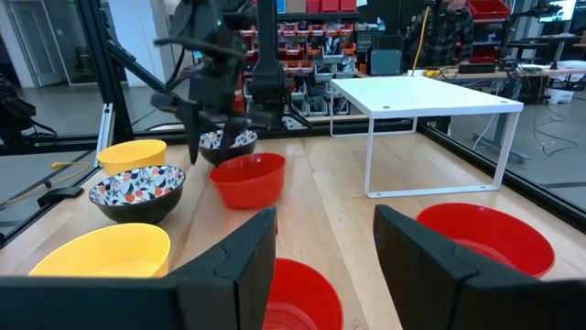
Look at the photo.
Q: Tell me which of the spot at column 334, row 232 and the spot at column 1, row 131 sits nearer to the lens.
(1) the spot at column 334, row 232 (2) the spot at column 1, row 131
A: (1) the spot at column 334, row 232
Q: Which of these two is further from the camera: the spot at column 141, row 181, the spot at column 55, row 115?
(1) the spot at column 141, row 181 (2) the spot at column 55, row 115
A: (2) the spot at column 55, row 115
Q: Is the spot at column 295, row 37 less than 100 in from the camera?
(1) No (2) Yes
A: (2) Yes
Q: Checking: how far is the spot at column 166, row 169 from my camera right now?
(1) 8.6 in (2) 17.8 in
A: (2) 17.8 in
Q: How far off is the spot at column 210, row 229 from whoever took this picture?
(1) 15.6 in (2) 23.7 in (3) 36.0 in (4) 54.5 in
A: (1) 15.6 in
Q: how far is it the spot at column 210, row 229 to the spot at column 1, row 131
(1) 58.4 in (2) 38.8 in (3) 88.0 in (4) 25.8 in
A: (4) 25.8 in
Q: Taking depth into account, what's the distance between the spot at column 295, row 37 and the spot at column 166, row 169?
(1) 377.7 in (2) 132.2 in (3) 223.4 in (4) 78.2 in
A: (4) 78.2 in
